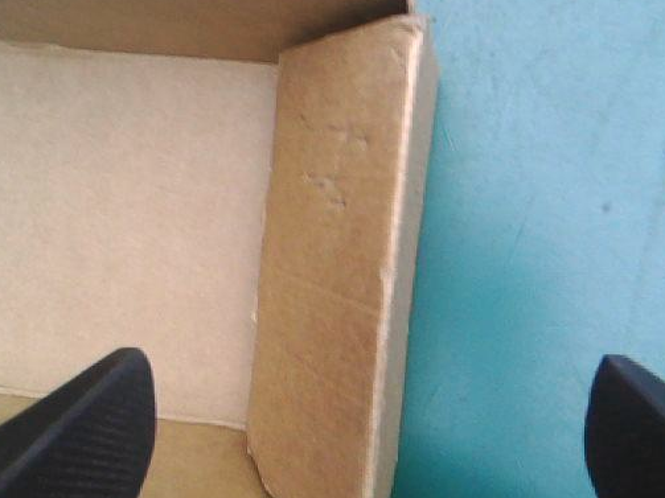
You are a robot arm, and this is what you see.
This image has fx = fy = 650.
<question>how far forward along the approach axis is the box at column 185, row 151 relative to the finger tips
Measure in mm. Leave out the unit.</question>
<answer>203</answer>
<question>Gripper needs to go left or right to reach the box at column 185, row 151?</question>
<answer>left</answer>
